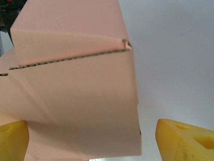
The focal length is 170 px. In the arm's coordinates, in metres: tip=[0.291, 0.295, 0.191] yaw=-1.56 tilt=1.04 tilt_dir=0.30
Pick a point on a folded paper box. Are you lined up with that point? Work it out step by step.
Folded paper box: at (81, 91)
Spot straight below the gripper: (91, 128)
Error right in the picture ≈ 0.010 m (measured parallel to the ground, though from here the point appears left of the landing spot)
Error up in the picture ≈ 0.010 m
Picture right, in the arm's axes = (cos(yaw), sin(yaw)) = (cos(-1.56), sin(-1.56)) = (0.011, -1.000)
Picture up, in the arm's axes = (-sin(yaw), cos(yaw)) = (1.000, 0.011)
Move = error right * picture right + error up * picture up = 0.010 * (0.011, -1.000) + 0.010 * (1.000, 0.011) = (0.010, -0.010) m
Target = tip + move = (0.291, 0.295) + (0.010, -0.010) = (0.301, 0.285) m
Length of the move = sqrt(0.010^2 + (-0.010)^2) = 0.014 m
Lined up (within 0.02 m)? 0.014 < 0.02, so yes
